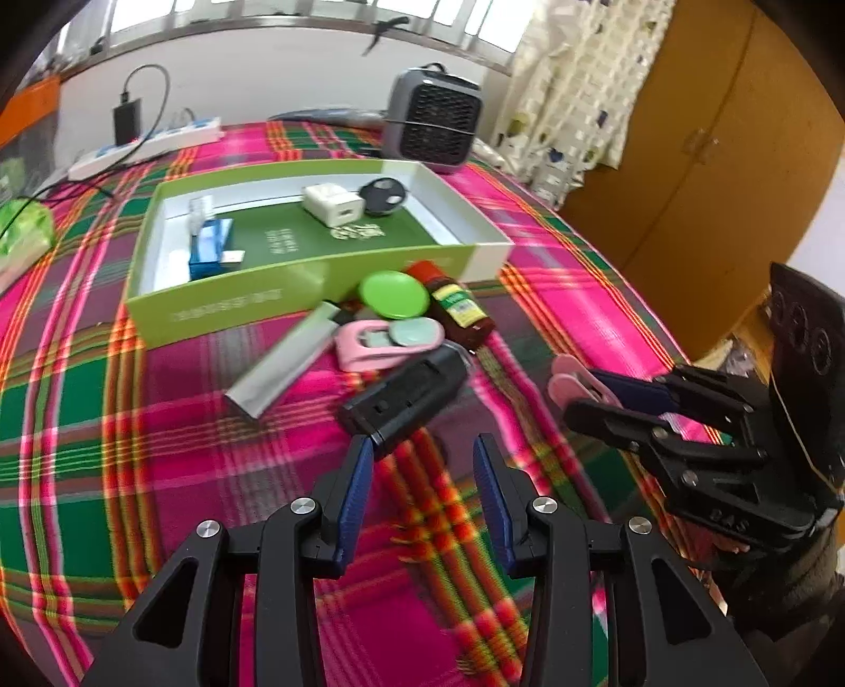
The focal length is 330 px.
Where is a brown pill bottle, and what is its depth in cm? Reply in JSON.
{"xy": [468, 325], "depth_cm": 15.9}
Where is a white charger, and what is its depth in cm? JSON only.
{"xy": [336, 206], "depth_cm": 21.2}
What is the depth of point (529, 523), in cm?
7.3
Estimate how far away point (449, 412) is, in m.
0.16
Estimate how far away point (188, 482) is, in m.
0.10
